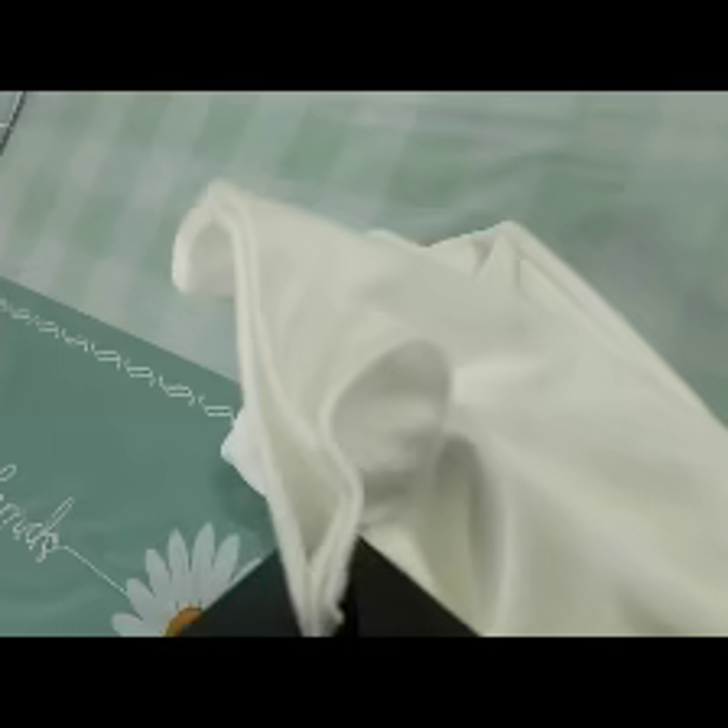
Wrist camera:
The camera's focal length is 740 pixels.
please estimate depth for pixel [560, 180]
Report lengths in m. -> 0.317 m.
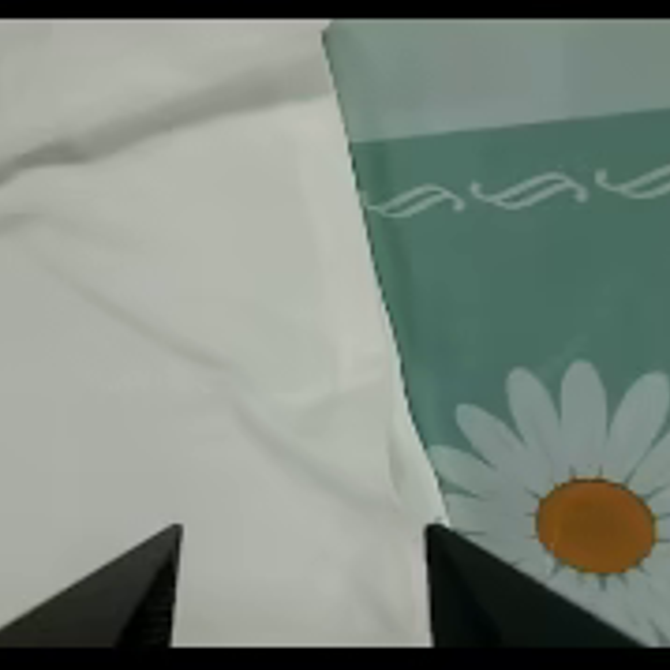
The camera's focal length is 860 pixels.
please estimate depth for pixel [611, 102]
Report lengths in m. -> 0.242 m.
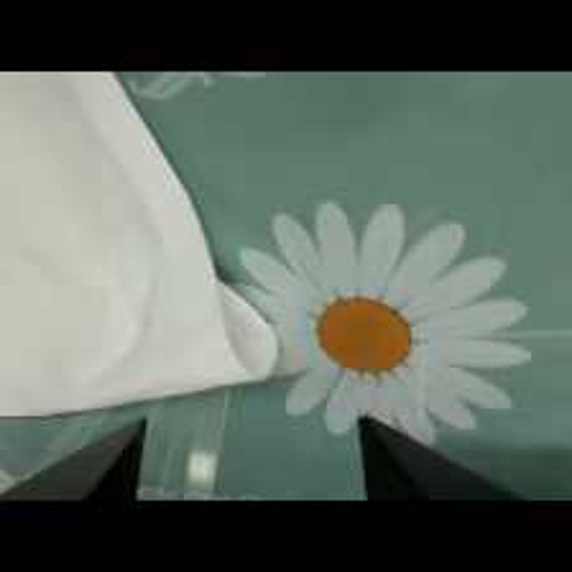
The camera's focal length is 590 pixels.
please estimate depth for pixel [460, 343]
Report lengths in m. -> 0.229 m.
